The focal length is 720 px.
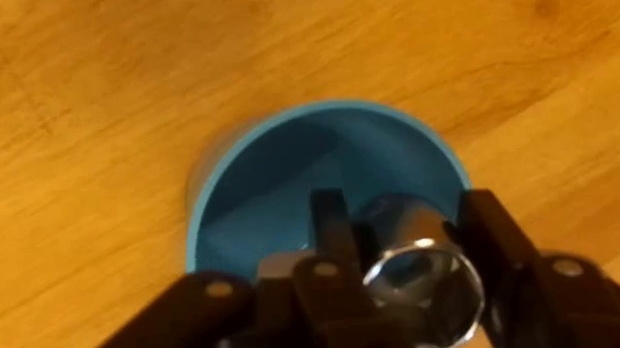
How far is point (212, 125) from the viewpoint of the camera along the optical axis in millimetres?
251

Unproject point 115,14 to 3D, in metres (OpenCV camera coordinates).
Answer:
(-0.065, -0.053, 0.237)

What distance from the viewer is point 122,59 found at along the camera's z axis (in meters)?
0.240

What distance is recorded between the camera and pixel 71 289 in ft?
0.810

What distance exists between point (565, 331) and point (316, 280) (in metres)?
0.040

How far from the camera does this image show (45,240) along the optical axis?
0.242 meters

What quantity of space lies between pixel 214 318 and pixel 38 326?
159 mm

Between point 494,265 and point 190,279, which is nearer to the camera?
point 190,279

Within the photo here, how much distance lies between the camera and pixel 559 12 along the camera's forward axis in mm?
280

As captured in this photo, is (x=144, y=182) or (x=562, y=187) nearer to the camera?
(x=144, y=182)

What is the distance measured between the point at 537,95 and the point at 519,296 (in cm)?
16.2

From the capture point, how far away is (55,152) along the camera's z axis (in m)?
0.238

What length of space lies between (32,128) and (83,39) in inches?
1.33

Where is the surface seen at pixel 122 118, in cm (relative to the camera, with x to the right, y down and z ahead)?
(-6.3, -1.9, 24.2)

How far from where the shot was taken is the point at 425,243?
154 mm

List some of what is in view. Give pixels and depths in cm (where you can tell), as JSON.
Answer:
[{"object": "light blue cup", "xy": [217, 196]}, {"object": "shiny metal hollow cylinder", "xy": [424, 285], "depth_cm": 15.6}]

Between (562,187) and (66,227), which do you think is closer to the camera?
(66,227)

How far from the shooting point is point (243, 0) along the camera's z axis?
0.247 meters
